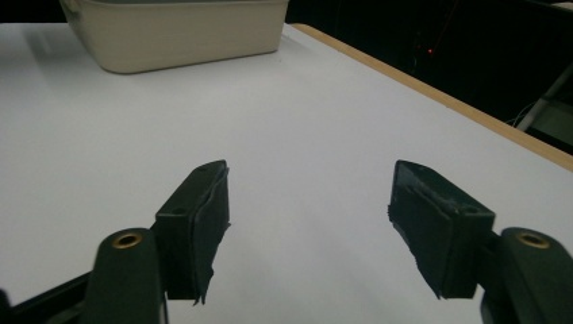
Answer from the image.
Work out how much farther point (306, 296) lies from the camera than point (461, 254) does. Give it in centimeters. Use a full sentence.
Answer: The depth offset of point (306, 296) relative to point (461, 254) is 9.4 centimetres.
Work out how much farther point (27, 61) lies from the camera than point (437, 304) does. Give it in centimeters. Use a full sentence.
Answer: The depth offset of point (27, 61) relative to point (437, 304) is 13.5 centimetres.
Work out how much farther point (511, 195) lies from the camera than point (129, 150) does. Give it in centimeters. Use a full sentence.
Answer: The depth offset of point (511, 195) relative to point (129, 150) is 3.5 centimetres.
